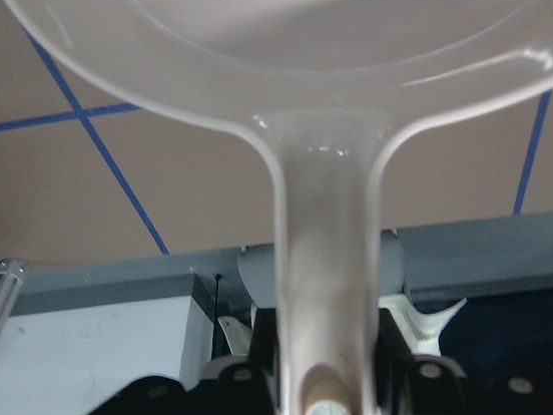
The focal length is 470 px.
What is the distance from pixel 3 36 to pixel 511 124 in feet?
1.688

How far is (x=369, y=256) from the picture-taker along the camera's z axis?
0.145m

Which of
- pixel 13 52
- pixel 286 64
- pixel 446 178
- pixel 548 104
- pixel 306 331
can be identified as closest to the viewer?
pixel 306 331

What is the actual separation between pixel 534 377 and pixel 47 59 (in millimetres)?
479

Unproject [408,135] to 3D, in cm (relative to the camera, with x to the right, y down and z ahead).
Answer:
(4.0, -2.2, 14.3)

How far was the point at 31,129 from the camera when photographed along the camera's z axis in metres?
0.511

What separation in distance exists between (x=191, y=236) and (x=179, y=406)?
545mm

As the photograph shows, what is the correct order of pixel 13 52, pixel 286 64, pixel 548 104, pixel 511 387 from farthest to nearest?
pixel 548 104
pixel 13 52
pixel 286 64
pixel 511 387

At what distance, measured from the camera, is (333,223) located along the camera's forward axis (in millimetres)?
146

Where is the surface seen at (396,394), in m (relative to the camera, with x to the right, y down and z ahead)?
(0.030, 0.048, 0.117)

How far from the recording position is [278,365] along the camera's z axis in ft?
0.447

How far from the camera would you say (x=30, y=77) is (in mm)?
465

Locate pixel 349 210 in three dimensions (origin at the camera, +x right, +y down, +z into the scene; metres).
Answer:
(0.023, 0.001, 0.145)

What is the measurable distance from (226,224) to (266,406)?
538 millimetres

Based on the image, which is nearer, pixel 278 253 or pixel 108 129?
pixel 278 253

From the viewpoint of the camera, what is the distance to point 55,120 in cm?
50.2

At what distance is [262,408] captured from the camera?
87mm

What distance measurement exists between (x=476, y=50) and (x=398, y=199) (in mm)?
434

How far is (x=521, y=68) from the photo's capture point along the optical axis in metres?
0.151

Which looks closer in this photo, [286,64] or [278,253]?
[278,253]

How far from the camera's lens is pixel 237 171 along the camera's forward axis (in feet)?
1.823

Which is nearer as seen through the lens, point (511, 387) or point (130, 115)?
point (511, 387)

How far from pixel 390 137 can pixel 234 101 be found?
56 millimetres
